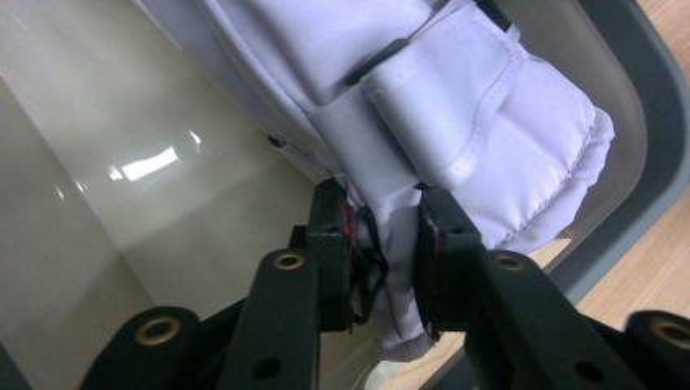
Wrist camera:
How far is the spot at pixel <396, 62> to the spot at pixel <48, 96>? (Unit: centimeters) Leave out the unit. 15.1
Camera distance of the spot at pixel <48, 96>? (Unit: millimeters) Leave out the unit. 144
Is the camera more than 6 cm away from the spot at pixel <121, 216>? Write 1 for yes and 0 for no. 1
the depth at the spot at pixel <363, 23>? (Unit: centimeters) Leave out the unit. 7.8
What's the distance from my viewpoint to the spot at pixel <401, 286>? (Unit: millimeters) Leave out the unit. 92
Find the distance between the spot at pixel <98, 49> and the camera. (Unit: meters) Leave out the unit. 0.152
